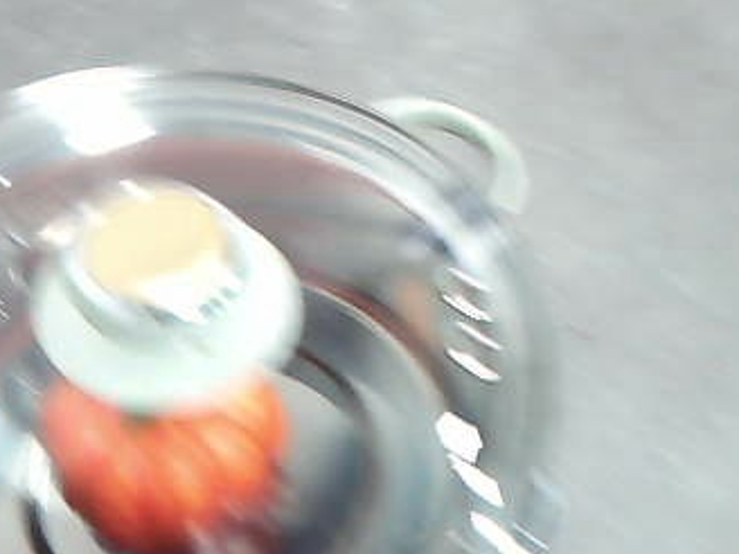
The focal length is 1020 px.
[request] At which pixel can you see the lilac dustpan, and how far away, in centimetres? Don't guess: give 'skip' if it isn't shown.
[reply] skip
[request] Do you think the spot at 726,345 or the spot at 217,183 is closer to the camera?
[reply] The spot at 217,183
